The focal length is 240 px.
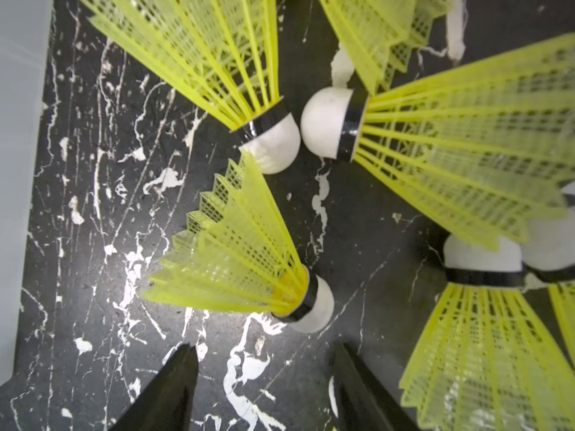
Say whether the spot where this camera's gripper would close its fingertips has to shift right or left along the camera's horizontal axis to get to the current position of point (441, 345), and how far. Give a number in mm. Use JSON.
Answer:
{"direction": "right", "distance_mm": 77}

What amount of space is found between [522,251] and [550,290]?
1.61 inches

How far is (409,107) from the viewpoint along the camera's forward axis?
0.296 feet

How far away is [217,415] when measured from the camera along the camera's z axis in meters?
0.145

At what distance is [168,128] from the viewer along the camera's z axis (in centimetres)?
11.4

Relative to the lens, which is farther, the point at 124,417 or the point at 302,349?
the point at 302,349

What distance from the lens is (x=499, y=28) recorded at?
114 millimetres

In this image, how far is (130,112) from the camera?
0.112m

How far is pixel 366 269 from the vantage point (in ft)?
0.431

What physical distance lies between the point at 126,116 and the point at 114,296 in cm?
9.2

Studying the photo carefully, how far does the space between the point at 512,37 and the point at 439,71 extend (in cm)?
3.1

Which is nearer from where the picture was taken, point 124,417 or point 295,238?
point 124,417

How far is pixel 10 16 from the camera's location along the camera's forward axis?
3.44 inches

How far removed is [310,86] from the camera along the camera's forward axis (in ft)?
0.374

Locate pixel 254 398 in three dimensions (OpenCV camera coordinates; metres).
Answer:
(-0.020, 0.103, 0.143)

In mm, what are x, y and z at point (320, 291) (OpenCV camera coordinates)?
(15, 34, 118)

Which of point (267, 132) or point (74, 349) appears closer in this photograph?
point (267, 132)

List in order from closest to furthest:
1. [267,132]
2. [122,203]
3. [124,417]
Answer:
[124,417] < [267,132] < [122,203]

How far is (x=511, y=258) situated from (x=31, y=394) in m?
0.274

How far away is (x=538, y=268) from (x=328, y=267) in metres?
0.088

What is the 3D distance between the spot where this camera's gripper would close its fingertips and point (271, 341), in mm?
46

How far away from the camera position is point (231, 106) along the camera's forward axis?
0.098 meters

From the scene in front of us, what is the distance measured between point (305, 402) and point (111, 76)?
19.5 cm

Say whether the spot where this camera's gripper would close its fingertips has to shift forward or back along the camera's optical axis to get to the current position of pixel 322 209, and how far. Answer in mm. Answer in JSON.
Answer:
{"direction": "forward", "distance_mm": 31}

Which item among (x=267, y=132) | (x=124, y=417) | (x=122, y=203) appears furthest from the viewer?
(x=122, y=203)

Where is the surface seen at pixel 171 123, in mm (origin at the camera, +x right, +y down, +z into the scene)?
(-58, -42, 114)

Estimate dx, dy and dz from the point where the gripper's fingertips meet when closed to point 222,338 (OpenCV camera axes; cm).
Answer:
(-2.9, 1.4, 4.1)
